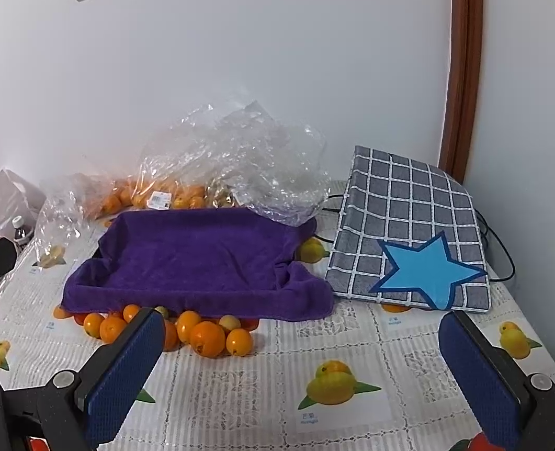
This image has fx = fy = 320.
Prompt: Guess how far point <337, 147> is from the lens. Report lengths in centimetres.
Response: roughly 70.3 cm

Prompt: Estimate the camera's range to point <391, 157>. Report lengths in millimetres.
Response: roughly 589 mm

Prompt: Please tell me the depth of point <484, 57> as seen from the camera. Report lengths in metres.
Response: roughly 0.503 m

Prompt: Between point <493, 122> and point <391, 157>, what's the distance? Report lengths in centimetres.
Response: roughly 23.6 cm

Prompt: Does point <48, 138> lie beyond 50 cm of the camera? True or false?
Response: true

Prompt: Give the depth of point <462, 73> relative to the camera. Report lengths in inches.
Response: roughly 21.9 in

